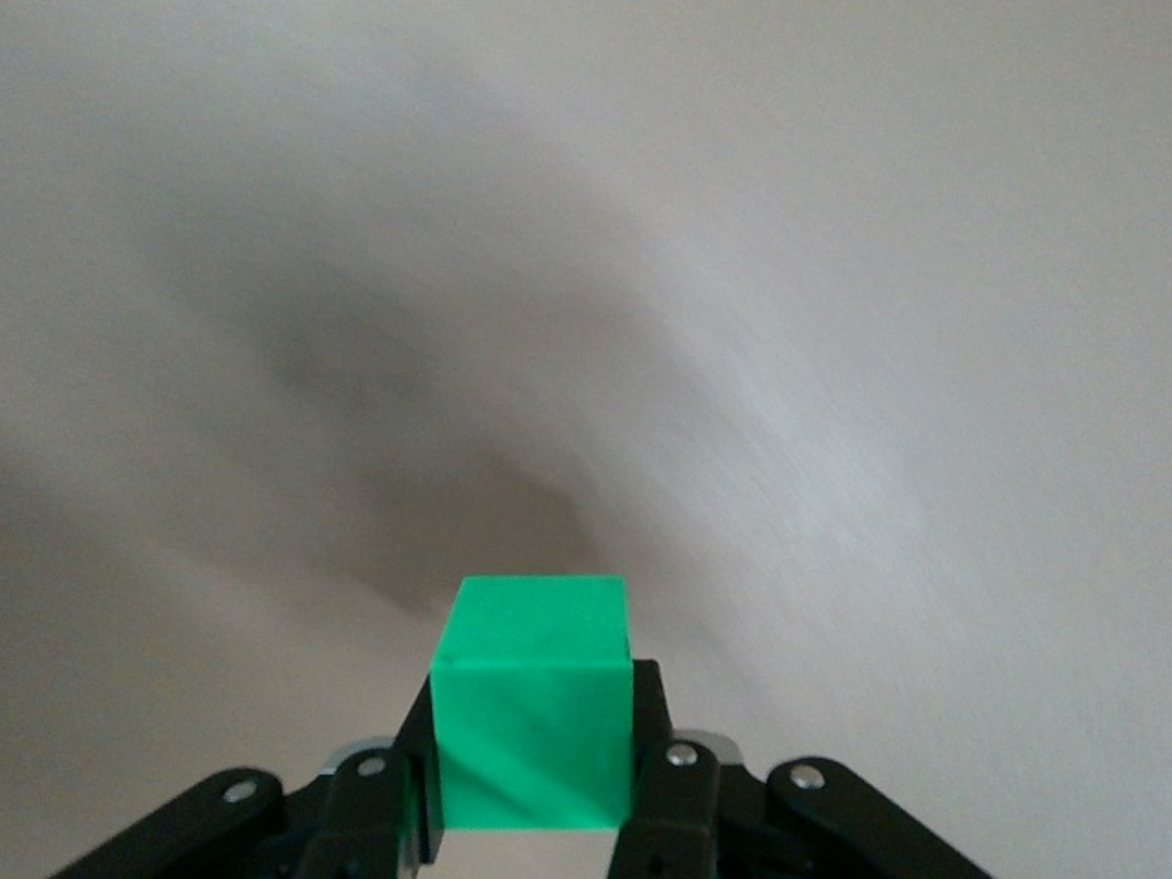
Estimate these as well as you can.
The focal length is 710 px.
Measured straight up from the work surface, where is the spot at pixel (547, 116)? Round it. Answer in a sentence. Its height is 0 inches.
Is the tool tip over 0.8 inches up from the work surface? yep
